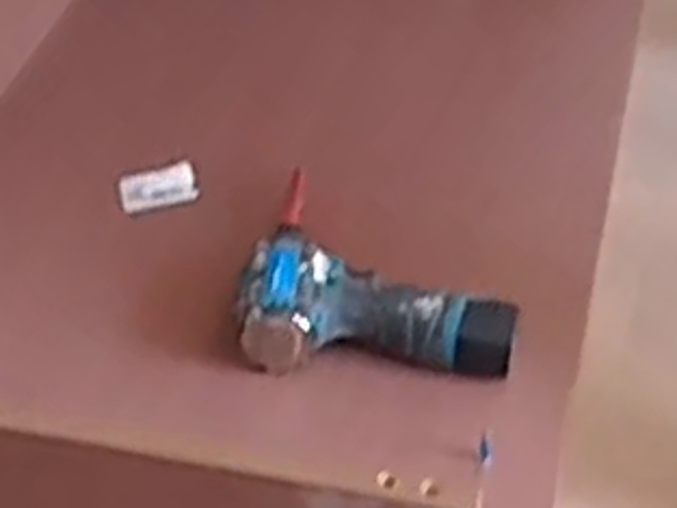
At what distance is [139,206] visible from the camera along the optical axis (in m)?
1.13

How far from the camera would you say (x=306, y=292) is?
37.64 inches

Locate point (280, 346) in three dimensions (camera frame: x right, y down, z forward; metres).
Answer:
(-0.042, 0.068, 0.971)

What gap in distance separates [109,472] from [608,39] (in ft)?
2.92

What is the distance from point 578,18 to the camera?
1.42 meters

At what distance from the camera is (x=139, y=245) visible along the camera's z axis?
1.10m

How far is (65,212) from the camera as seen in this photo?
3.687 ft

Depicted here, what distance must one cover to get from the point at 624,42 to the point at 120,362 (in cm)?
70.6

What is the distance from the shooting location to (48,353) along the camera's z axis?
1.01 meters

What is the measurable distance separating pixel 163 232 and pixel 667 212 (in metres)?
0.43

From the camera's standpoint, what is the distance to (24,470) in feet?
2.41

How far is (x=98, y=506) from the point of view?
2.424ft

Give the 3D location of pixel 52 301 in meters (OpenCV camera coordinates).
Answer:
(-0.228, 0.038, 1.062)

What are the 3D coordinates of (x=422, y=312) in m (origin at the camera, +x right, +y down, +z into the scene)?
(0.061, 0.042, 0.947)

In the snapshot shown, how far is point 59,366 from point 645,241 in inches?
19.25

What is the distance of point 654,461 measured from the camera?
98.9cm
